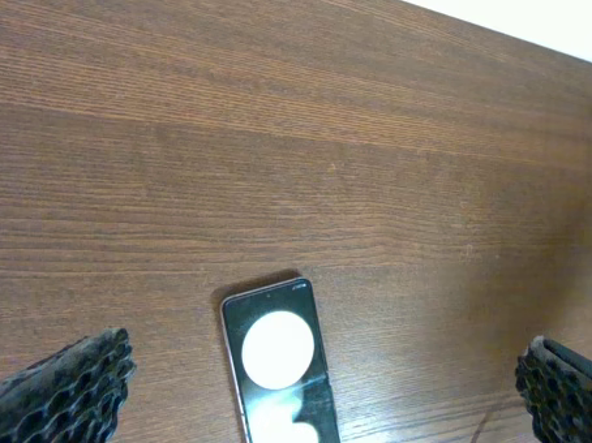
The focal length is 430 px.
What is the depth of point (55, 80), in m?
0.269
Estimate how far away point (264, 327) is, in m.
0.311
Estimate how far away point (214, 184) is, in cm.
31.1
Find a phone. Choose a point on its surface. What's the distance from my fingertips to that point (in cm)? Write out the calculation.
Where the fingertips would meet: pixel (330, 359), depth ~ 9.5 cm
Phone: pixel (269, 314), depth ~ 31.4 cm
Ahead = object depth - fingertip depth = 31.4 - 9.5 = 21.9 cm
Right of the fingertips ~ -4.8 cm
Down from the fingertips ~ 4.4 cm
Total distance = sqrt(ahead**2 + right**2 + down**2) = sqrt(21.9**2 + (-4.8)**2 + 4.4**2) = 22.8 cm
